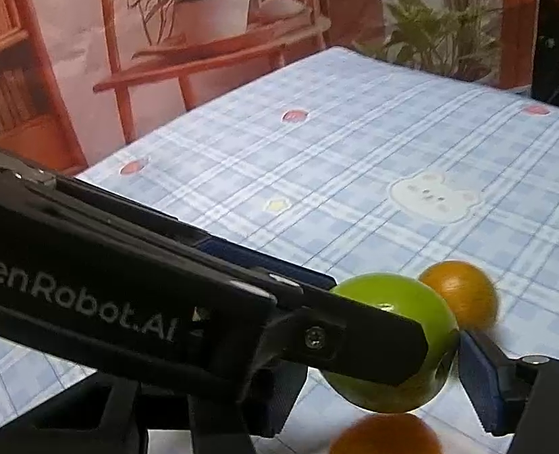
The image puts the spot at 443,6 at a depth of thirty-five inches.
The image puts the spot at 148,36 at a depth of thirty-two inches.
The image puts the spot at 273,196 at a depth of fourteen inches.
